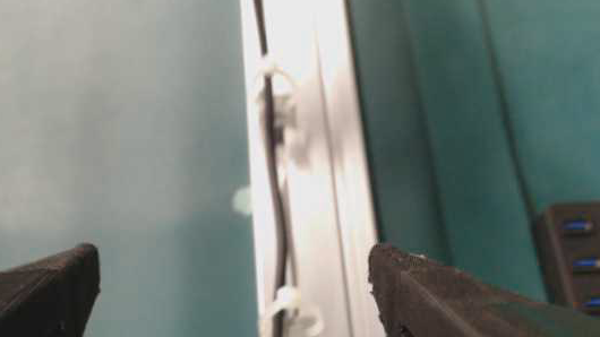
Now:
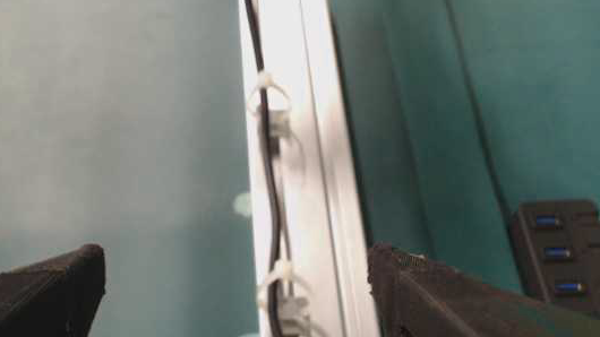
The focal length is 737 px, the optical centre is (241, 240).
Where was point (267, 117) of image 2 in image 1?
[271, 105]
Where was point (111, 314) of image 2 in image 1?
[99, 328]
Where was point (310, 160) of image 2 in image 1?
[318, 150]
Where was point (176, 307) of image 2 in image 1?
[169, 319]
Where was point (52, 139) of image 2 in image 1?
[33, 124]
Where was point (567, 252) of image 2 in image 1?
[598, 262]
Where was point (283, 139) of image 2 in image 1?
[288, 128]
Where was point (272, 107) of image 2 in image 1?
[277, 93]
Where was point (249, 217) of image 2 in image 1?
[249, 215]
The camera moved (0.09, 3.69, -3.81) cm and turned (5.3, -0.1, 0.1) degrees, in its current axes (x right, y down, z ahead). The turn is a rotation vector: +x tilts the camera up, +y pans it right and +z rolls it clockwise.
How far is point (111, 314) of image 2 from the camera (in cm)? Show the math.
In image 1: (99, 328)
Lens distortion: small
Without the rotation = (99, 328) rotated by (-5.3, 0.1, -0.1) degrees = (98, 398)
Disparity in y = 398 - 314 = 84 px
Pixels from centre = 398 - 240 = 158 px
Depth = (focal length * move down - pixels from centre * move ahead) / disparity = (737 * 3.69 - 158 * (-3.81)) / 84 = (2719.53 - (-601.98)) / 84 = 3321.51 / 84 = 39.5 cm
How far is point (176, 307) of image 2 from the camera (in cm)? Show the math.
In image 1: (169, 319)
Lens distortion: small
Without the rotation = (169, 319) rotated by (-5.3, 0.1, -0.1) degrees = (169, 389)
Disparity in y = 389 - 307 = 82 px
Pixels from centre = 389 - 240 = 149 px
Depth = (focal length * move down - pixels from centre * move ahead) / disparity = (737 * 3.69 - 149 * (-3.81)) / 82 = (2719.53 - (-567.69)) / 82 = 3287.22 / 82 = 40.1 cm
